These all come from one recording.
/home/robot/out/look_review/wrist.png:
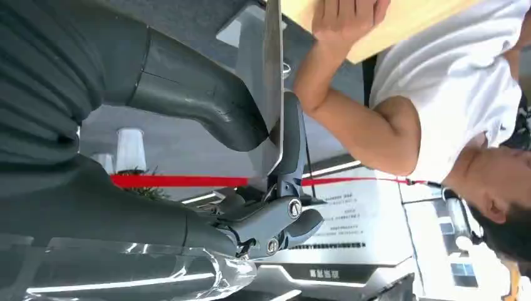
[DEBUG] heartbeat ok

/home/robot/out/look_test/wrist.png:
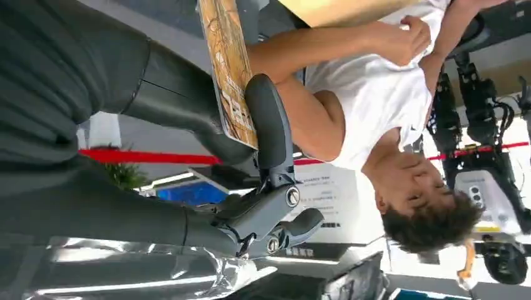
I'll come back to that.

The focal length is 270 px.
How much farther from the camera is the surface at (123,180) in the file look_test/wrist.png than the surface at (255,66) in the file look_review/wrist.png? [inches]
40.8 in
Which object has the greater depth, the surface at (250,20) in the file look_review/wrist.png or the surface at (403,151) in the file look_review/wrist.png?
the surface at (250,20) in the file look_review/wrist.png
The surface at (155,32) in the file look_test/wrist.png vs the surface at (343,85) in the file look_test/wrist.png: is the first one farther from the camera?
yes
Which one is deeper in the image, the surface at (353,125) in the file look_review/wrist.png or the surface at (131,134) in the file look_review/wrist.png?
the surface at (131,134) in the file look_review/wrist.png
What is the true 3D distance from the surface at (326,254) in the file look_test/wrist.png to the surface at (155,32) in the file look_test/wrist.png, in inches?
171.8 in
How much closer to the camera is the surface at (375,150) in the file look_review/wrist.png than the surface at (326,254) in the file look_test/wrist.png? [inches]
161.9 in
